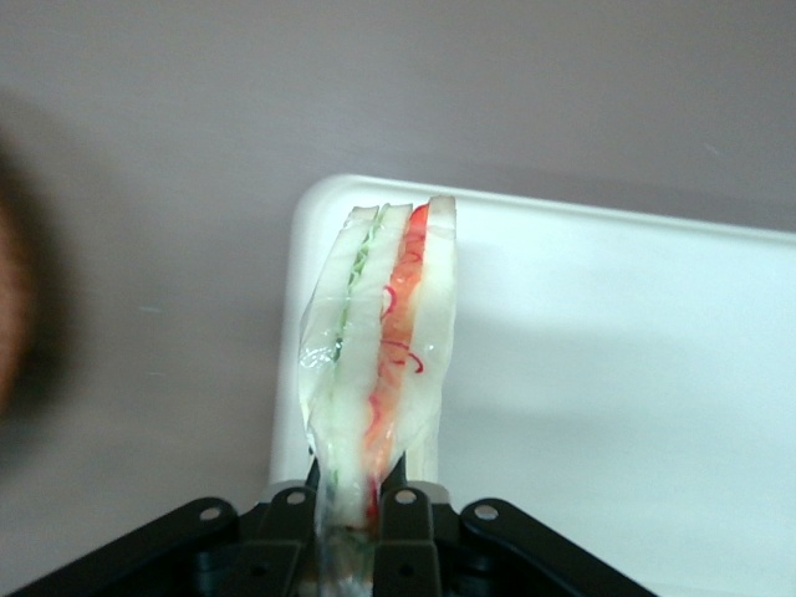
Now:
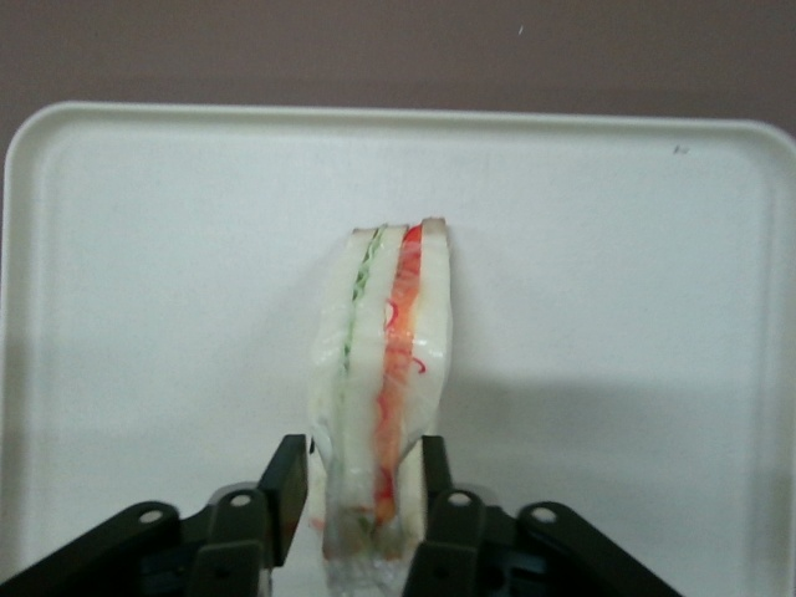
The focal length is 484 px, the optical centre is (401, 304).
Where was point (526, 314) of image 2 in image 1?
[682, 366]
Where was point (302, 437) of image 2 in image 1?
on the gripper
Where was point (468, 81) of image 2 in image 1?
[666, 187]
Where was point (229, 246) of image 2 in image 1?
[467, 297]
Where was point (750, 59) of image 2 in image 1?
out of view
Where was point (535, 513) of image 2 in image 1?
on the gripper
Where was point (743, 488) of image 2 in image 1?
out of view
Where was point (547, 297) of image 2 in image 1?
[699, 356]
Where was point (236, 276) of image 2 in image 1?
[471, 321]
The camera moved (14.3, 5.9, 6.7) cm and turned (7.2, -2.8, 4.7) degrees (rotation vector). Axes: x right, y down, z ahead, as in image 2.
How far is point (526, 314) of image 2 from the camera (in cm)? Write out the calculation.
Same point in image 1: (682, 366)
Lens distortion: small
With the camera's turn undone = (682, 366) rotated by (-7.2, 2.8, -4.7) degrees = (728, 406)
Parallax in x = 728 - 526 = 202 px
Pixels from centre = 728 - 401 = 327 px
Depth = (focal length * move right - pixels from centre * move ahead) / parallax = (484 * 14.3 - 327 * 6.7) / 202 = (6921.2 - 2190.9) / 202 = 4730.3 / 202 = 23.4 cm
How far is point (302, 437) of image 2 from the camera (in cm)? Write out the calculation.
Same point in image 1: it moves with the camera, so can't triangulate
Estimated depth ≈ 15.7 cm
